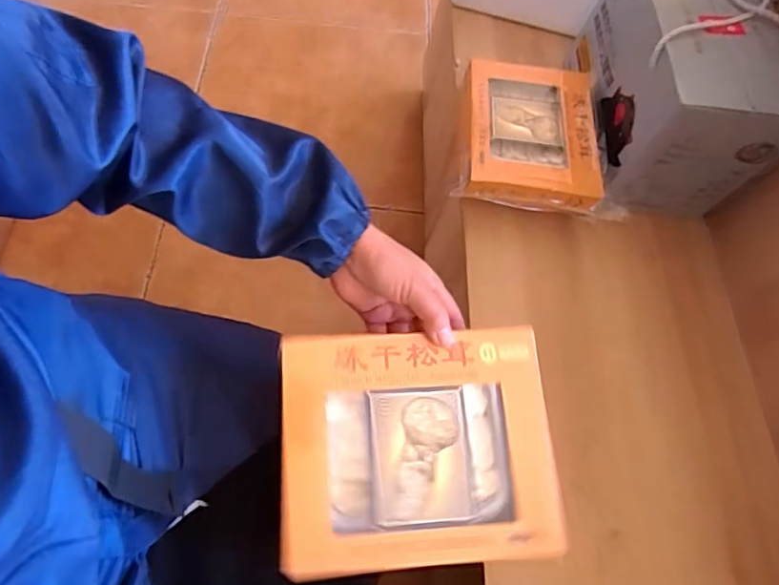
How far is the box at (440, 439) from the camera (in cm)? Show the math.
Edge pixels: (282, 464), (557, 466)
True size ≈ 20.2 cm
Size in the image = sqrt((557 - 282)^2 + (466 - 464)^2) = 275 px
Focal length ≈ 530 px
Distance from the camera = focal length * true size / size in the image = 530 * 20.2 / 275 = 38.9 cm
